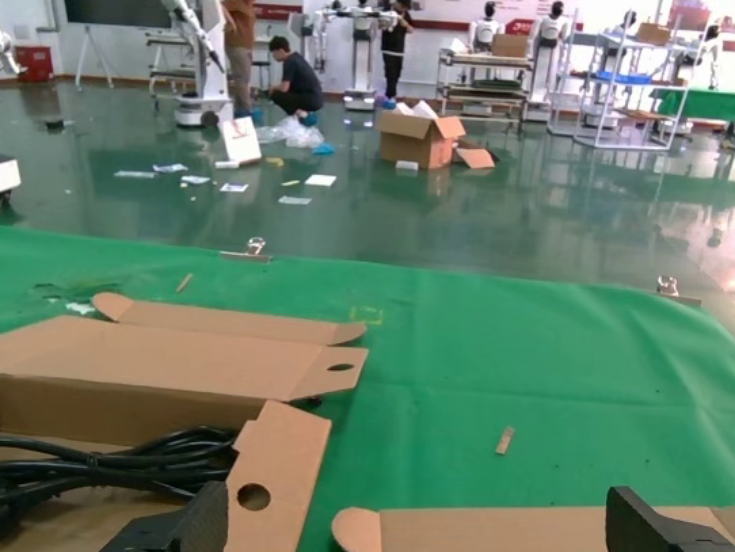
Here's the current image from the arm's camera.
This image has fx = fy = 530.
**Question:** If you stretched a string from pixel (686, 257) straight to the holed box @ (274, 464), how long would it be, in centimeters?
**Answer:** 305.7 centimeters

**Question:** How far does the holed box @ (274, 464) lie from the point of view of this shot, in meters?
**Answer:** 0.330 meters

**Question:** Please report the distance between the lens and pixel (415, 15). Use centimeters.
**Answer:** 544.0 centimeters

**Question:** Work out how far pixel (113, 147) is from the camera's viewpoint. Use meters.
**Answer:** 4.152 meters

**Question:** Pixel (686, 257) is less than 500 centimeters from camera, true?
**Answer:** yes

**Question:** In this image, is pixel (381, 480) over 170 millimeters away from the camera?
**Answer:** yes

